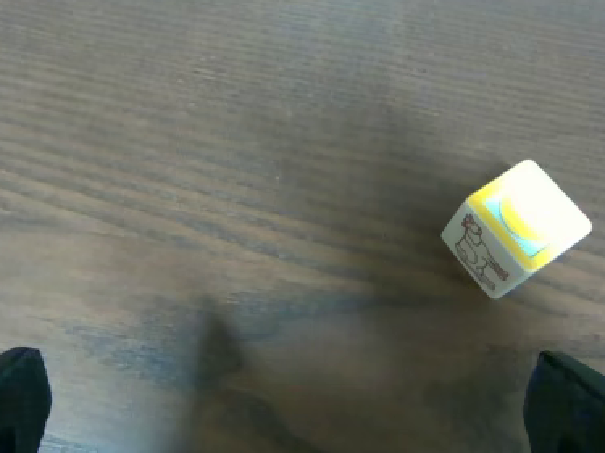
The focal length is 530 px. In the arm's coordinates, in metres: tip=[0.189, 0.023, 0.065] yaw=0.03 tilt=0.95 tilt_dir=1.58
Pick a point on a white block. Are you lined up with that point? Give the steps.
White block: pixel (517, 224)
Where the gripper would land if lowered vertically: (273, 418)
Error right in the picture ≈ 0.076 m
Error up in the picture ≈ 0.053 m
Picture right, in the arm's axes = (cos(yaw), sin(yaw)) = (cos(0.03), sin(0.03)) = (1.000, 0.030)
Picture up, in the arm's axes = (-sin(yaw), cos(yaw)) = (-0.030, 1.000)
Move = error right × picture right + error up × picture up = 0.076 × (1.000, 0.030) + 0.053 × (-0.030, 1.000) = (0.074, 0.055) m
Goal = tip + move = (0.189, 0.023) + (0.074, 0.055) = (0.263, 0.078) m
Length of the move = √(0.074² + 0.055²) = 0.092 m
Lined up (within 0.02 m)? 0.092 ≥ 0.02, so no
